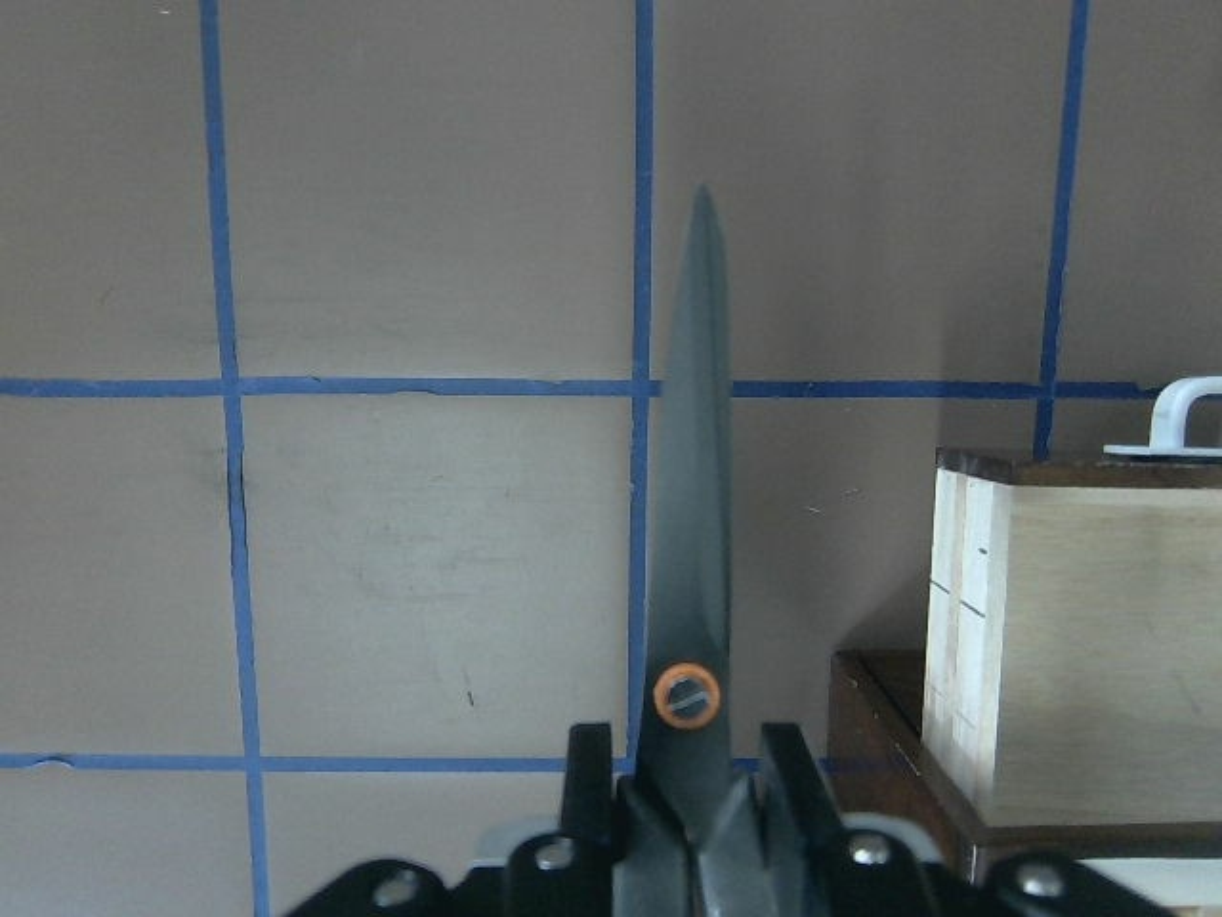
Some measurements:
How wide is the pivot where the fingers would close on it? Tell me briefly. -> Around 0.4 inches, I'd say.
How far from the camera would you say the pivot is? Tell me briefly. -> 5.5 inches or so.
